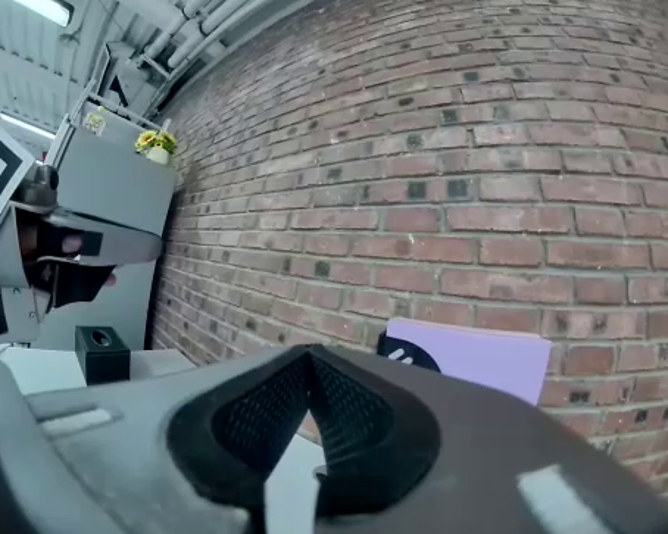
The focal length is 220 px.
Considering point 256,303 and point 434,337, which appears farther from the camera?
point 256,303

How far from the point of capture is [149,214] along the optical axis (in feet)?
2.424

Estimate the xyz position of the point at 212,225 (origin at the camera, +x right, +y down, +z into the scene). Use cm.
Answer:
(-44.7, -14.4, 73.4)

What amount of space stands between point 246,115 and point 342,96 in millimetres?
463

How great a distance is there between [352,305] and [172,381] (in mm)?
416

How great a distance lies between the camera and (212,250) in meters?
0.712

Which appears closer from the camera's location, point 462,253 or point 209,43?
point 462,253

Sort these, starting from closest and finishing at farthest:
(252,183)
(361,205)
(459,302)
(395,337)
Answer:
(395,337) → (459,302) → (361,205) → (252,183)

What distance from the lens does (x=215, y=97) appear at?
0.943 metres

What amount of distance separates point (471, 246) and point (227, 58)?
6.008 ft

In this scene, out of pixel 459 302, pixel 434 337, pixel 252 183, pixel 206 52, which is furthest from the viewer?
pixel 206 52

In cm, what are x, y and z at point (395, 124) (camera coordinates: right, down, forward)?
(15.4, -33.4, 45.8)

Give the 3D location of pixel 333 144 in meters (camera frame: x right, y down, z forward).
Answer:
(0.003, -0.321, 0.532)

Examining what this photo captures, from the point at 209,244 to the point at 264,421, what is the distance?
2.581 feet

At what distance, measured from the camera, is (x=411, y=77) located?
1.464 feet

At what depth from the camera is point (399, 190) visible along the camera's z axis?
1.459ft

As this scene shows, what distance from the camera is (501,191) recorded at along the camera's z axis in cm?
35.5

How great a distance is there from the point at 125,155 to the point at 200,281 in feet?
2.057

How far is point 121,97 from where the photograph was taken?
1.061 m

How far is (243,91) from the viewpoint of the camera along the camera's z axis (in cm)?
79.8

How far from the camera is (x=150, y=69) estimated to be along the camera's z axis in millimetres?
1055

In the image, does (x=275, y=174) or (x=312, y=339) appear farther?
(x=275, y=174)

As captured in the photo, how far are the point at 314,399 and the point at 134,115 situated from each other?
1.978 m
